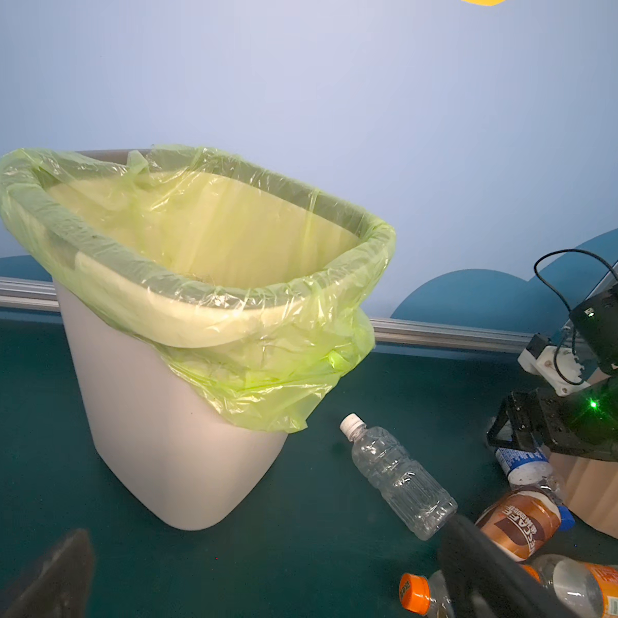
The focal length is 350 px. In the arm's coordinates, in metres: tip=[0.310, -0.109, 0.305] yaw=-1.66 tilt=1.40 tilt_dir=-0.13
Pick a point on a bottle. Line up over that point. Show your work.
Bottle: at (416, 496)
Spot straight below the gripper: below the picture
Offset right in the picture: about 0.242 m
Offset up in the picture: about 0.168 m
Picture right, in the arm's axes = (cos(yaw), sin(yaw)) = (cos(-1.66), sin(-1.66)) = (-0.089, -0.996)
Picture up, in the arm's axes = (-sin(yaw), cos(yaw)) = (0.996, -0.089)
Move = offset right * picture right + offset up * picture up = 0.242 * (-0.089, -0.996) + 0.168 * (0.996, -0.089) = (0.146, -0.256) m
Target = tip + move = (0.310, -0.109) + (0.146, -0.256) = (0.456, -0.365) m
Distance to move = sqrt(0.146^2 + (-0.256)^2) = 0.295 m
Lined up before the move (within 0.02 m)? 0.295 >= 0.02, so no
